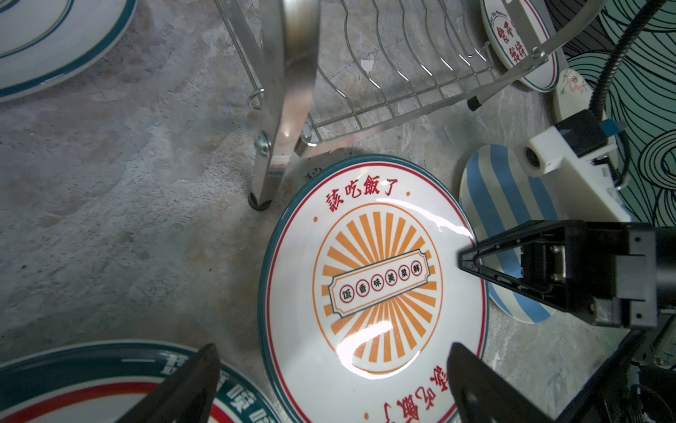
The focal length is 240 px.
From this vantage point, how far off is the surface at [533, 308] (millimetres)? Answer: 272
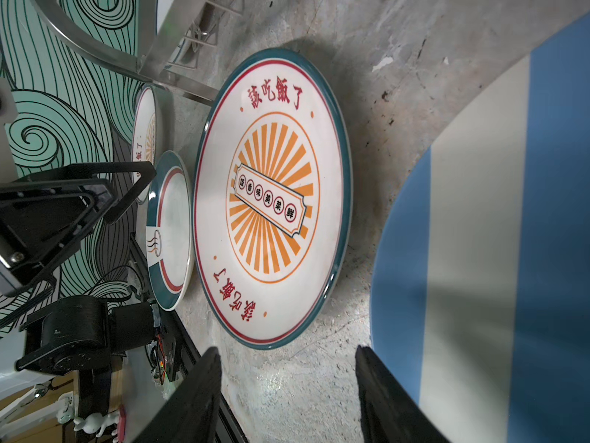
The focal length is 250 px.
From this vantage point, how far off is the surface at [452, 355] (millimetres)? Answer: 108
